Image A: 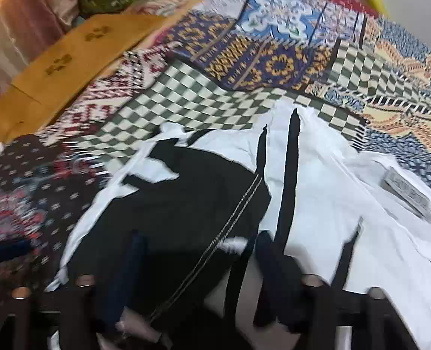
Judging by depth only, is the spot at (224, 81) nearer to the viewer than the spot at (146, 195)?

No

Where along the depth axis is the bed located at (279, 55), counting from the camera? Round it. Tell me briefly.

It's 30 cm away.

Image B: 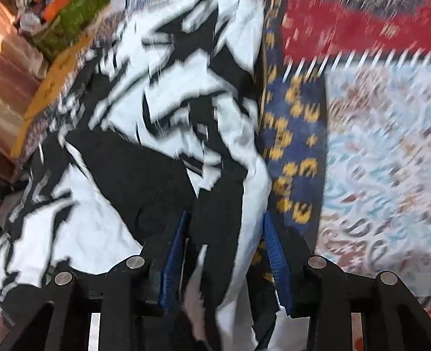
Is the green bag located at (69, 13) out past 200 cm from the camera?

No

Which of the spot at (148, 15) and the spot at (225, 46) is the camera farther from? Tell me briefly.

The spot at (148, 15) is the farther one.

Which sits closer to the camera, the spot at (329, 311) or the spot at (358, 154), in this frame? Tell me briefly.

That would be the spot at (329, 311).

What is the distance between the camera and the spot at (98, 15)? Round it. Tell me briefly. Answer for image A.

That's 54 cm.

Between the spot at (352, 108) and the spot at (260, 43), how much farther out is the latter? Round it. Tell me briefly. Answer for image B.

It's 4 cm farther away.

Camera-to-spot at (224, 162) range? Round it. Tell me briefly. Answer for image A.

Its depth is about 14 cm.

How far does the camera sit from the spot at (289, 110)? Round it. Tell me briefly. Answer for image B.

It's about 17 cm away.

